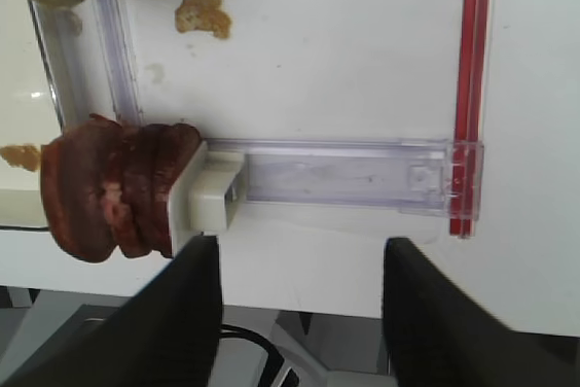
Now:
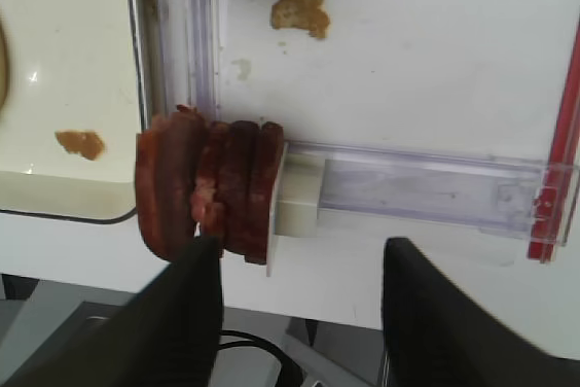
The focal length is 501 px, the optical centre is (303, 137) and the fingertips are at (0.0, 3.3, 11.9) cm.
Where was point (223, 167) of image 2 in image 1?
[127, 170]
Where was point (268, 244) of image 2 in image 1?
[172, 239]
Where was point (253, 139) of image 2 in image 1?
[157, 141]
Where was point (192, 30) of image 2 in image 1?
[106, 41]
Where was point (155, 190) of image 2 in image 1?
[61, 196]
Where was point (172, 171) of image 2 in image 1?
[82, 177]
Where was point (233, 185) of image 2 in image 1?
[139, 187]
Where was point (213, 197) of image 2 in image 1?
[120, 199]
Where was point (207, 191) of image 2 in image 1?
[113, 194]
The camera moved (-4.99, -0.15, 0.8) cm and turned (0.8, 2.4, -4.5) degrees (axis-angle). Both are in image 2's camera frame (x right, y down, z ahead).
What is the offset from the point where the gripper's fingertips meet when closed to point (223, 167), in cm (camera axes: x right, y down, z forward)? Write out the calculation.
Same point in image 1: (127, 170)
Lens distortion: small
With the camera's turn undone = (127, 170) rotated by (-0.8, -2.4, 4.5) degrees = (101, 163)
Disparity in x = 101 - 223 = -122 px
Pixels from centre = 101 - 303 = -202 px
Depth = (focal length * move right - pixels from centre * move ahead) / disparity = (501 * (-4.99) - (-202) * 0.8) / (-122) = (-2499.99 - (-161.6)) / (-122) = -2338.39 / (-122) = 19.2 cm
Right of the camera = (x - centre x) * depth / focal length = (223 - 303) * 19.2 / 501 = -3.1 cm
Down from the camera = (y - centre y) * depth / focal length = (167 - 137) * 19.2 / 501 = 1.1 cm
Offset = (right, down, depth) - fingertips = (-3.1, 1.1, 19.2) - (0.0, 3.3, 11.9) = (-3.1, -2.2, 7.3) cm
Between the fingers? no
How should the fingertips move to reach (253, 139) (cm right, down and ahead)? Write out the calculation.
Same point in image 1: (157, 141)
Lens distortion: small
With the camera's turn undone = (157, 141) rotated by (-0.8, -2.4, 4.5) degrees = (134, 136)
Disparity in x = 134 - 253 = -119 px
Pixels from centre = 134 - 303 = -169 px
Depth = (focal length * move right - pixels from centre * move ahead) / disparity = (501 * (-4.99) - (-169) * 0.8) / (-119) = (-2499.99 - (-135.2)) / (-119) = -2364.79 / (-119) = 19.9 cm
Right of the camera = (x - centre x) * depth / focal length = (253 - 303) * 19.9 / 501 = -2.0 cm
Down from the camera = (y - centre y) * depth / focal length = (139 - 137) * 19.9 / 501 = 0.1 cm
Offset = (right, down, depth) - fingertips = (-2.0, 0.1, 19.9) - (0.0, 3.3, 11.9) = (-2.0, -3.2, 8.0) cm
Between the fingers? no
